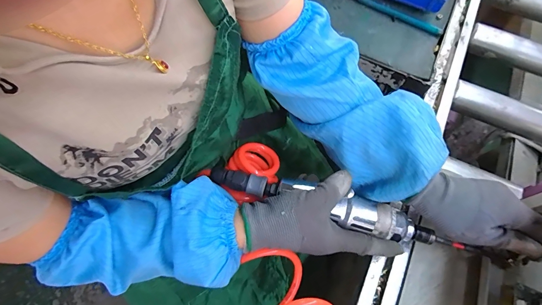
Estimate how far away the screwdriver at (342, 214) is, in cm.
32.9
